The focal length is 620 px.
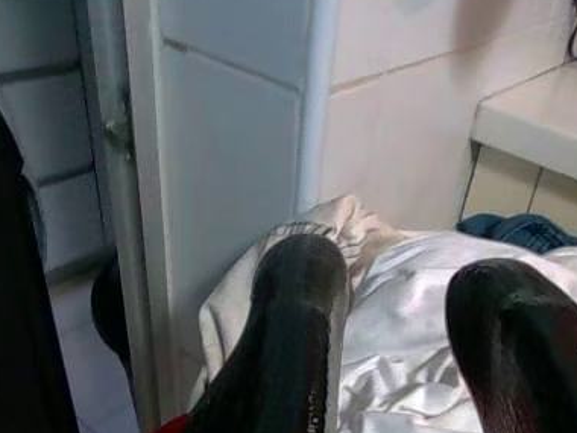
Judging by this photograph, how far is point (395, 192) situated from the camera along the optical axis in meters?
0.44

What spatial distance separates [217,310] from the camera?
28.5 cm

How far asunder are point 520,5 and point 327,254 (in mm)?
458

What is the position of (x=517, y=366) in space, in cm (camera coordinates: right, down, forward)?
(2.8, 1.9, 7.3)

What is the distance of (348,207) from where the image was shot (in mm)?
347

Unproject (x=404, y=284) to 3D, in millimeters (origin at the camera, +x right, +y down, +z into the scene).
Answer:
(49, 29, 256)

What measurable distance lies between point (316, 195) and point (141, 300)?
201mm

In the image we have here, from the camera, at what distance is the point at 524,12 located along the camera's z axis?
485 millimetres

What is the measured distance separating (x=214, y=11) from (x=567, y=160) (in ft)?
1.02

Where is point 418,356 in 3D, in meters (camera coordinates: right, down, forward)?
(0.050, 0.054, 0.231)

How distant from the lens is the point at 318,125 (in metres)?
0.33

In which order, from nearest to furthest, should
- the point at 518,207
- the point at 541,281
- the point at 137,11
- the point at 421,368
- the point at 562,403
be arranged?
1. the point at 562,403
2. the point at 541,281
3. the point at 421,368
4. the point at 137,11
5. the point at 518,207

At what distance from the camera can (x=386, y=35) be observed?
33.9 centimetres

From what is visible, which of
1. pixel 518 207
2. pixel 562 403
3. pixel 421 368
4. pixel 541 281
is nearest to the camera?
pixel 562 403

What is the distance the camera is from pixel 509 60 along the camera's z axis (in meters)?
0.50

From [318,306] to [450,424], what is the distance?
151 mm

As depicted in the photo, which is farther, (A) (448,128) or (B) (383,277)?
(A) (448,128)

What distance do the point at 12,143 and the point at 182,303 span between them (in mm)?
156

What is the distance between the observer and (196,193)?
40.5cm

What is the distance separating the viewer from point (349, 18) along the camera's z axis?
305mm

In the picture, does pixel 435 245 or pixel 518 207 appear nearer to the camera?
pixel 435 245

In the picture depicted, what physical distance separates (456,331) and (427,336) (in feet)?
0.47

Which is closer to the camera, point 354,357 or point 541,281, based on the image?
point 541,281
